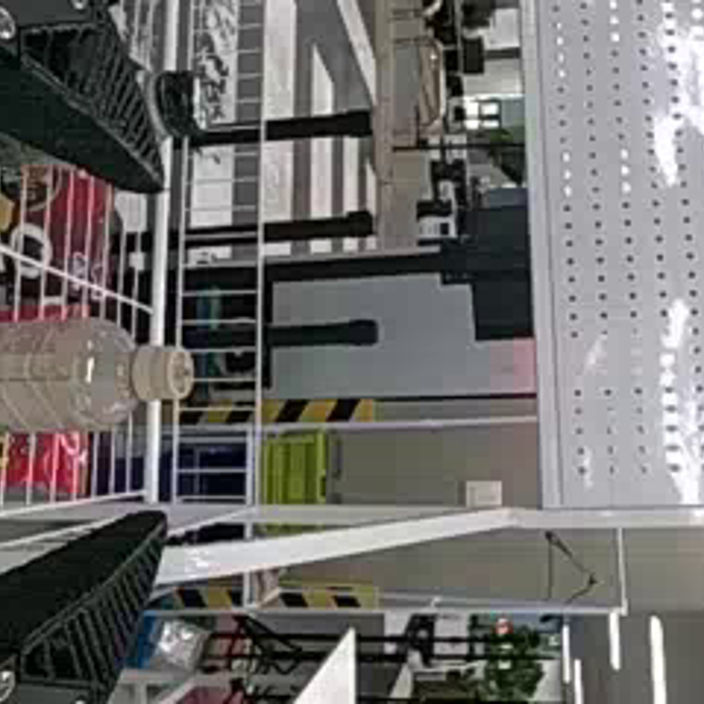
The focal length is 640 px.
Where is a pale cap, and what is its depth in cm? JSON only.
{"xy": [162, 376], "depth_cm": 34.2}
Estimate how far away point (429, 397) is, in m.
2.215
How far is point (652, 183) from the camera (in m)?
0.546
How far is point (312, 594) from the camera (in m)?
2.103
